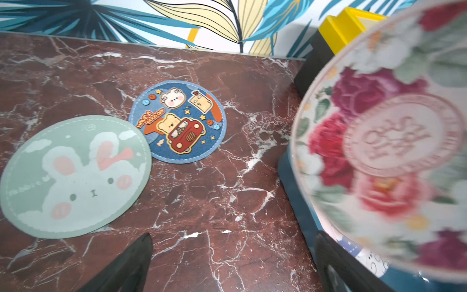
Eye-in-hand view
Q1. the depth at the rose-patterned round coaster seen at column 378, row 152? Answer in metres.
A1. 0.15

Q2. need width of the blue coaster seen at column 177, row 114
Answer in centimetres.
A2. 17

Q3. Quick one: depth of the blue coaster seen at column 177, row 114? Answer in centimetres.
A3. 33

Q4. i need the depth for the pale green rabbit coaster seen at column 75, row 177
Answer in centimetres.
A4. 24

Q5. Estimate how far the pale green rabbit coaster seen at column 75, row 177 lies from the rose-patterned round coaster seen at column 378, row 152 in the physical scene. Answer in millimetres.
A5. 374

